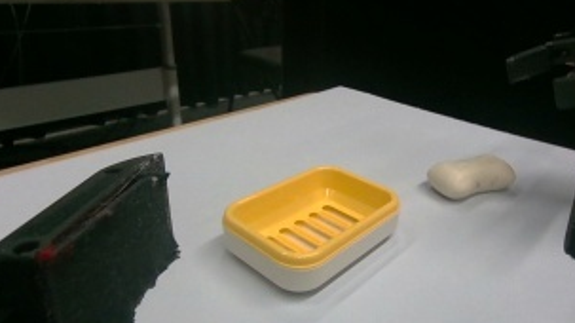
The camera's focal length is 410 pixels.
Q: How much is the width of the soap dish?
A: 5.3 in
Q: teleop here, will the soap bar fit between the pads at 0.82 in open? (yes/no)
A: no
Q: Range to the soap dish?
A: 13.6 in
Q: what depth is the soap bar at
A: 16.1 in
